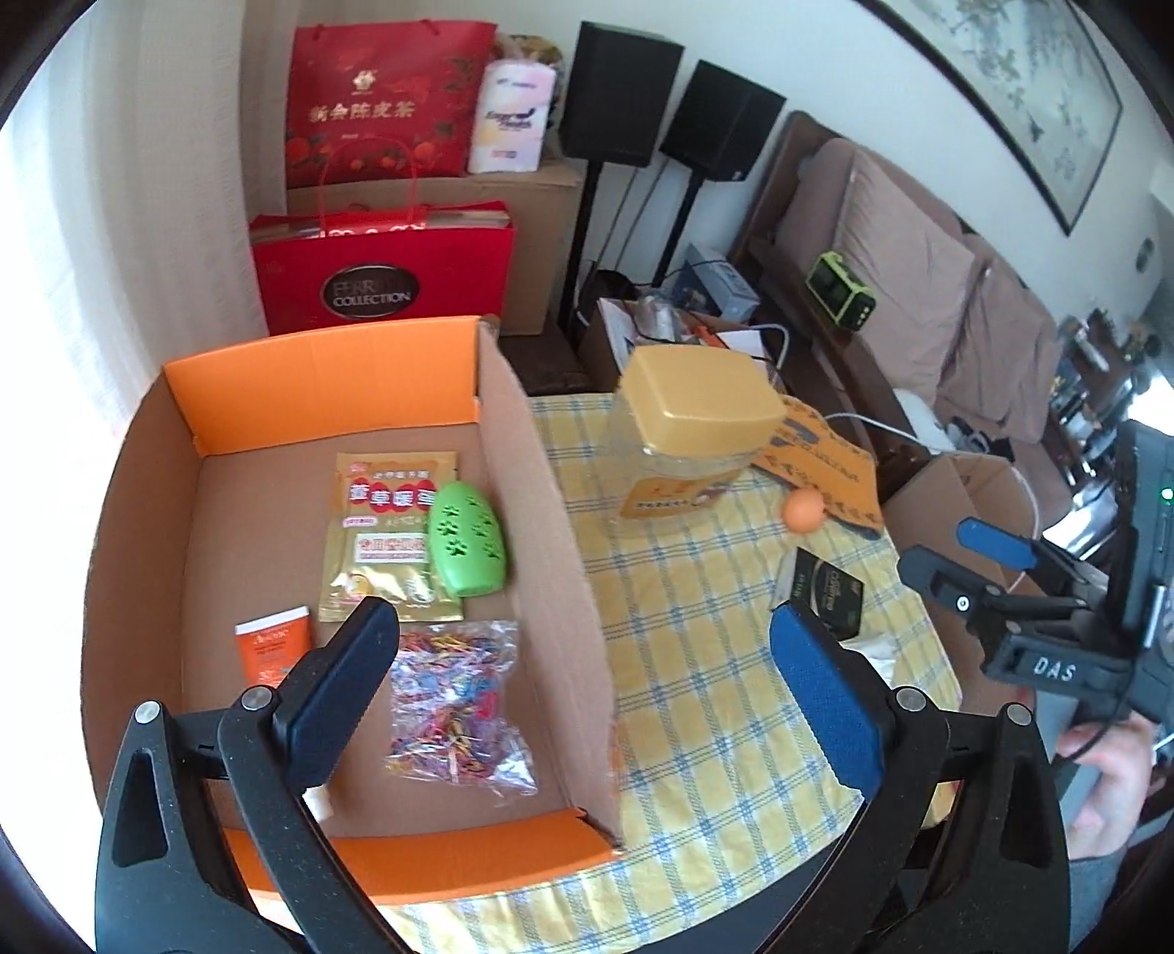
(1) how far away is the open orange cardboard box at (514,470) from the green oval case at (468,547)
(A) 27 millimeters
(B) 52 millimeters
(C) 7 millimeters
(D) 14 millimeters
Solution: B
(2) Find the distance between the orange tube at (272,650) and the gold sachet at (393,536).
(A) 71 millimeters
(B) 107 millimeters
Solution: B
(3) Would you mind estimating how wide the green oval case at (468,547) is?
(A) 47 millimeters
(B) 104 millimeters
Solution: A
